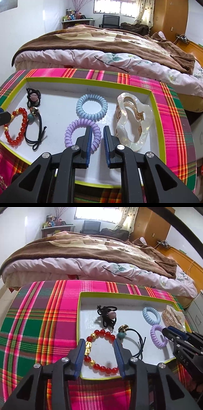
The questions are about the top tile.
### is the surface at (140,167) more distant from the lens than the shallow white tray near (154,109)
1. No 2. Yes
1.

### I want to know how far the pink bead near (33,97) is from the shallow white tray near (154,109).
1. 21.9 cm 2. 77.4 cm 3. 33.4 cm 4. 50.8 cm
1.

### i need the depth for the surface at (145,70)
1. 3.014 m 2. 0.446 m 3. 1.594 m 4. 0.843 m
2.

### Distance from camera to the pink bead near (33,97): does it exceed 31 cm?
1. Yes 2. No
2.

